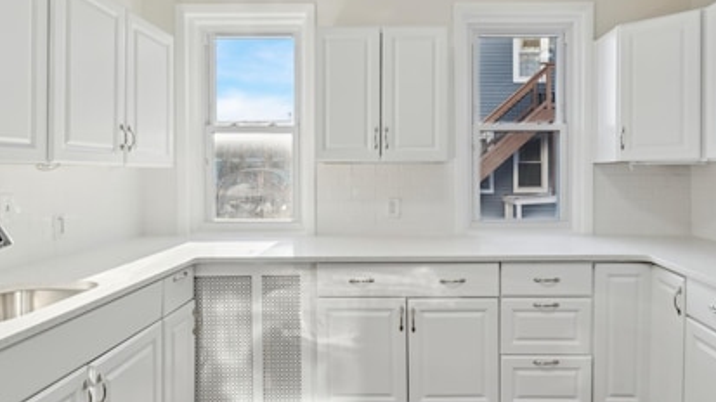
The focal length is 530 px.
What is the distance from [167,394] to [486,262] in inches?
61.2

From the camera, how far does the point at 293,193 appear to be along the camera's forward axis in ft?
11.2

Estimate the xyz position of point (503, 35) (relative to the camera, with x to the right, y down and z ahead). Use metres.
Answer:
(0.94, -1.06, 3.30)

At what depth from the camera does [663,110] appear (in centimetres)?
263

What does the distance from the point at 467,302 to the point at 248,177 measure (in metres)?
1.63

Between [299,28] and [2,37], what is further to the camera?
[299,28]

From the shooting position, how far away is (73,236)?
2.76 m

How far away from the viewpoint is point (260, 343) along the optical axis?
2690 mm

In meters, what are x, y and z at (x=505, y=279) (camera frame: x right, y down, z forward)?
(0.74, 0.39, 2.60)

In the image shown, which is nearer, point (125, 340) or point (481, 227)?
point (125, 340)

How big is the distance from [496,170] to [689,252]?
47.6 inches

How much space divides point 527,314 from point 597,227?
96cm

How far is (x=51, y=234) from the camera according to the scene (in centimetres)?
259

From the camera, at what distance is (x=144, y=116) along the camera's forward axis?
2.69 metres

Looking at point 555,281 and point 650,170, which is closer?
point 555,281

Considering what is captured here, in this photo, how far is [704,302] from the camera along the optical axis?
2.05 metres

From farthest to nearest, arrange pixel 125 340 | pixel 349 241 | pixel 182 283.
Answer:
pixel 349 241, pixel 182 283, pixel 125 340

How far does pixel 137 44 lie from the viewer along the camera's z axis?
2600 mm

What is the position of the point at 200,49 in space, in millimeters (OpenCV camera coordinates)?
(-982, -961, 3410)

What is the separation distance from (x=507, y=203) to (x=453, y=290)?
0.97 metres

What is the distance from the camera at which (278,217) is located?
11.3 feet

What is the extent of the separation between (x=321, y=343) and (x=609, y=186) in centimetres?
197

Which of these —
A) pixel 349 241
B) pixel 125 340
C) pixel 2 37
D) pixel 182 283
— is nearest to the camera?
pixel 2 37
